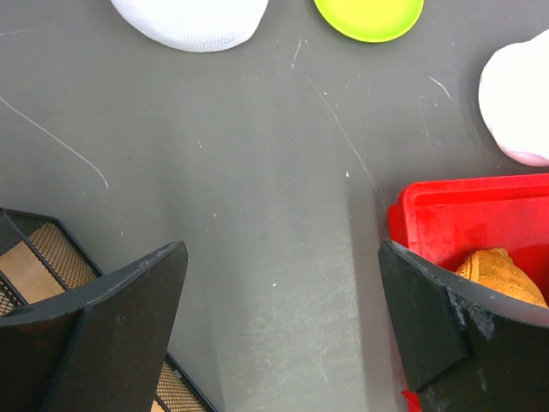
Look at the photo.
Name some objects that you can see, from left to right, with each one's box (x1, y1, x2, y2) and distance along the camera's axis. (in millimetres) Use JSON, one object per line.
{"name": "black mesh basket", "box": [0, 209, 215, 412], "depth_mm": 275}
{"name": "white textured cloth object", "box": [112, 0, 268, 52], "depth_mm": 350}
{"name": "lime green plate", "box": [315, 0, 424, 42], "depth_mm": 435}
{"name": "red plastic bin", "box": [389, 174, 549, 301], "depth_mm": 420}
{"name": "orange cloth", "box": [456, 248, 548, 307], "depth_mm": 378}
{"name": "white textured cloth object", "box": [479, 30, 549, 167], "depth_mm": 402}

